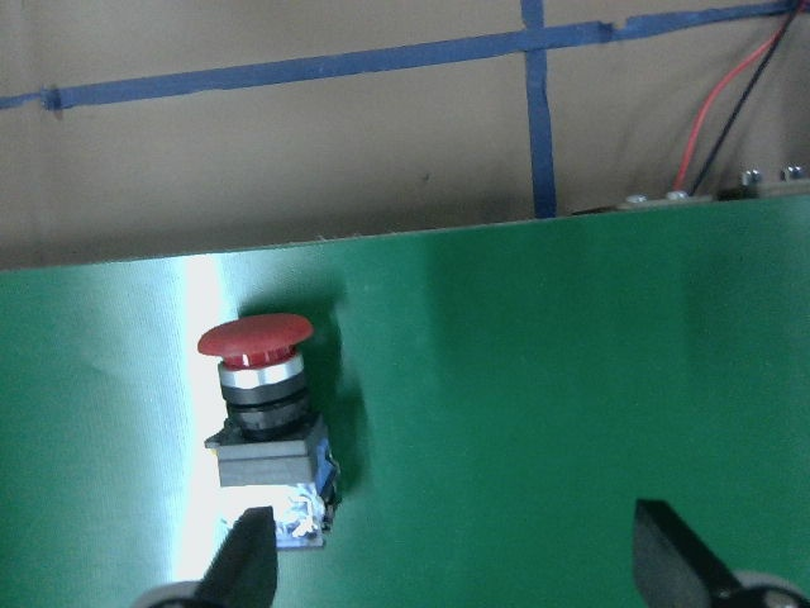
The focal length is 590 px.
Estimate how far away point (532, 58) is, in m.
0.274
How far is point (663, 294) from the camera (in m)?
0.214
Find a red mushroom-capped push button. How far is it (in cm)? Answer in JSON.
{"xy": [260, 341], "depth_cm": 20.0}
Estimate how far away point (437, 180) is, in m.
0.282
